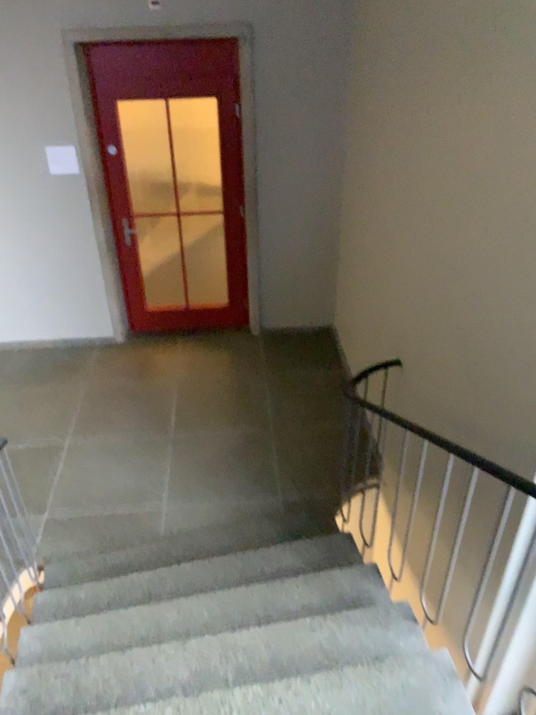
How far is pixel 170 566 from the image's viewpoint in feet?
10.2

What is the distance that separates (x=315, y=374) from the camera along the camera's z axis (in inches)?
193

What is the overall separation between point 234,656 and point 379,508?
1422mm

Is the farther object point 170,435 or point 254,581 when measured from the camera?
point 170,435

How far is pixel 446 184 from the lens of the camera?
256 cm

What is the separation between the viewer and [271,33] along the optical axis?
13.6ft

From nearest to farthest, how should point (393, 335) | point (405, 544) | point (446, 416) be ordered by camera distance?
point (446, 416), point (405, 544), point (393, 335)

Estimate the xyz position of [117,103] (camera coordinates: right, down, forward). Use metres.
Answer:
(-1.13, -1.85, 4.52)

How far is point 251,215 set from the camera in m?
4.89

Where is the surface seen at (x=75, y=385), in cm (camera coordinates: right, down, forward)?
(-153, 28, 479)

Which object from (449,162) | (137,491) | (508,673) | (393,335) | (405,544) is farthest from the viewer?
(137,491)

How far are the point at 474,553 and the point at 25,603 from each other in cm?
188

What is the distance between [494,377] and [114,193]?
3.59 metres

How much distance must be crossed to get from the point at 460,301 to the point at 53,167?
336cm

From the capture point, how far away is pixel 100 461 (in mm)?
4078

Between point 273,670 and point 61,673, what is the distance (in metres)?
0.81

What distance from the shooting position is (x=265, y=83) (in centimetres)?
434

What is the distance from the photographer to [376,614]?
98.1 inches

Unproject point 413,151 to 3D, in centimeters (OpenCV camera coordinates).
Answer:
(72, -98, 297)

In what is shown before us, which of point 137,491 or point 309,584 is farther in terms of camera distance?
point 137,491

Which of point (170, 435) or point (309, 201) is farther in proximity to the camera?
point (309, 201)

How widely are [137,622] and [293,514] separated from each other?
4.05 feet

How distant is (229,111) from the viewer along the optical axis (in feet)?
14.9
